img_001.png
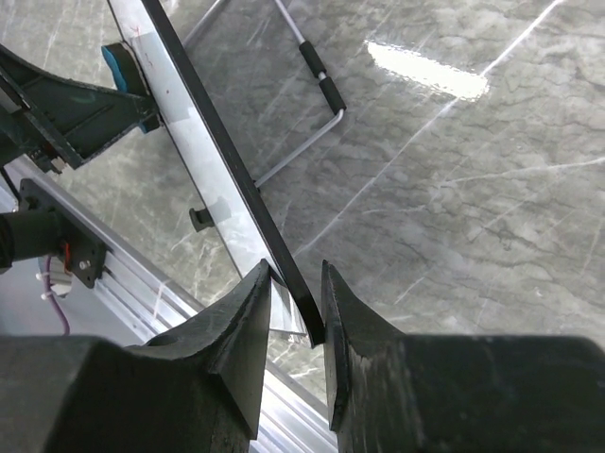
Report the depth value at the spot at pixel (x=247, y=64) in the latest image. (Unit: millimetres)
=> 310 millimeters
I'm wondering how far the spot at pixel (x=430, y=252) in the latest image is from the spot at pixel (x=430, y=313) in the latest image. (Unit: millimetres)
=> 44 millimeters
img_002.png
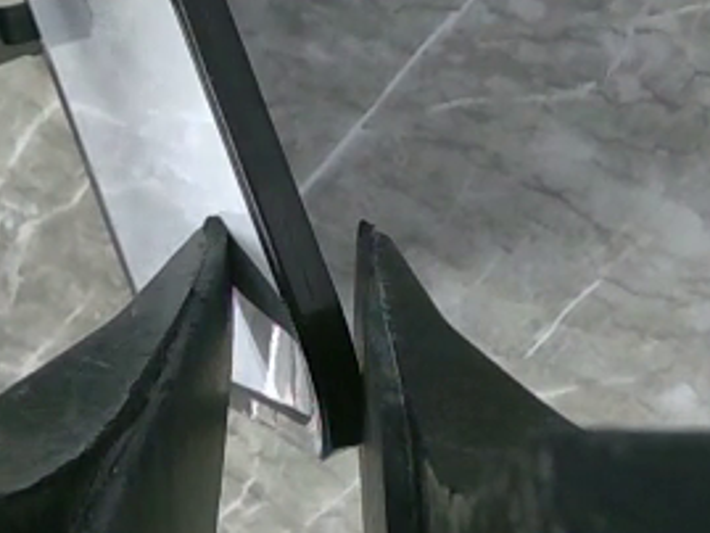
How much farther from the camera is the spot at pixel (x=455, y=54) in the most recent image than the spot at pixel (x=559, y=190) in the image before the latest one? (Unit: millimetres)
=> 59 millimeters
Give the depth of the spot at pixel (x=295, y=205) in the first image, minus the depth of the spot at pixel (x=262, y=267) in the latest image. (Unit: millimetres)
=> 181 millimeters
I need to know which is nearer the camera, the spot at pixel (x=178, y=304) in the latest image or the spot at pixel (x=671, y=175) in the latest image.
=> The spot at pixel (x=178, y=304) in the latest image
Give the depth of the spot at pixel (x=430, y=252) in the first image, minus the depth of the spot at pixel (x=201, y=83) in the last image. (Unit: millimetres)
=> 136 millimeters
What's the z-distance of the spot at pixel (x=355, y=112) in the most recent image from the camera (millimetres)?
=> 290 millimeters
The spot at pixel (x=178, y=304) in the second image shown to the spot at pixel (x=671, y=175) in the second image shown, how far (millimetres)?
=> 174 millimeters
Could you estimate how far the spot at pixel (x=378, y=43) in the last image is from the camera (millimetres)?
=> 281 millimeters
